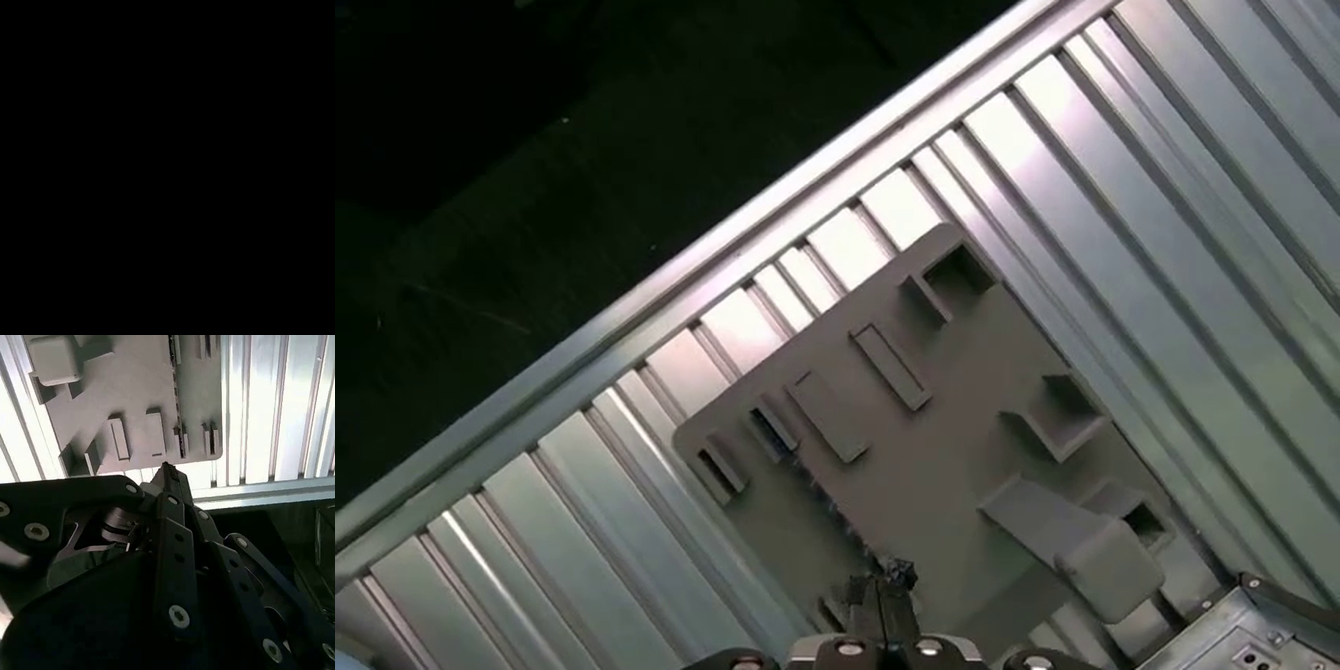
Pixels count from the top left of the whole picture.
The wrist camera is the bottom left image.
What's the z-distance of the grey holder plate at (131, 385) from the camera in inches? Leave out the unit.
12.4

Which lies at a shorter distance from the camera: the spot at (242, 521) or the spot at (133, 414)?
spot at (133, 414)

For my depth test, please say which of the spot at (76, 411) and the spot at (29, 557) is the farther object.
spot at (76, 411)

